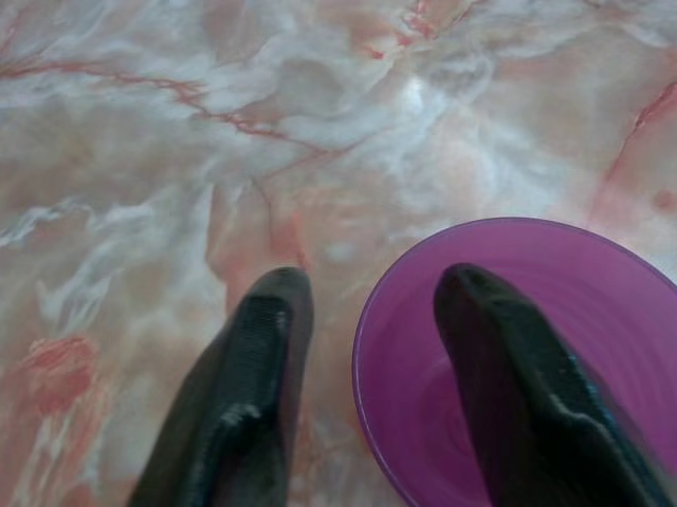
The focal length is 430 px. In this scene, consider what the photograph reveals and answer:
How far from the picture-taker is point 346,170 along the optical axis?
0.238 metres

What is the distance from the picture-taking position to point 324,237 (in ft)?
0.707

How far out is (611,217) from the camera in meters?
0.197

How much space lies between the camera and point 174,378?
0.188m

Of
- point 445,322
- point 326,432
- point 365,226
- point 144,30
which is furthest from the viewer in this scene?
point 144,30

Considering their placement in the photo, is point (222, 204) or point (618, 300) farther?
point (222, 204)

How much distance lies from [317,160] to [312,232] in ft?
0.166

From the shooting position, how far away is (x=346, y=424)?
0.165m

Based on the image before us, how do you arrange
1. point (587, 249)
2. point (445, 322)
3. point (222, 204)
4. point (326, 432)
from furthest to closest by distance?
1. point (222, 204)
2. point (326, 432)
3. point (587, 249)
4. point (445, 322)

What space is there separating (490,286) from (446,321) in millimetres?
14

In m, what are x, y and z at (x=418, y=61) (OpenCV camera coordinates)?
(0.049, -0.124, 0.278)

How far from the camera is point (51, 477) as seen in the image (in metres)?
0.174

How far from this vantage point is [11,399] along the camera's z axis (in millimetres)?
195

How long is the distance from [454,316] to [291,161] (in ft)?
0.588

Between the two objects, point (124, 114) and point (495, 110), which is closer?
point (495, 110)

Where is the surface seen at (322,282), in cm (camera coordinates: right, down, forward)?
(-1.0, 1.4, 20.2)

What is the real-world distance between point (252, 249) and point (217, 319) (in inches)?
1.56

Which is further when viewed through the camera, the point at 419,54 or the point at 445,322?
the point at 419,54

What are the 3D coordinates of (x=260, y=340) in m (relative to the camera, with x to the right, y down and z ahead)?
(-0.013, 0.014, 0.066)

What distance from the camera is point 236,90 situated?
29.3 centimetres

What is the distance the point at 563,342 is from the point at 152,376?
17.6 cm

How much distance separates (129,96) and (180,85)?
3.9 cm

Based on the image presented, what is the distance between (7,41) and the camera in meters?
0.391
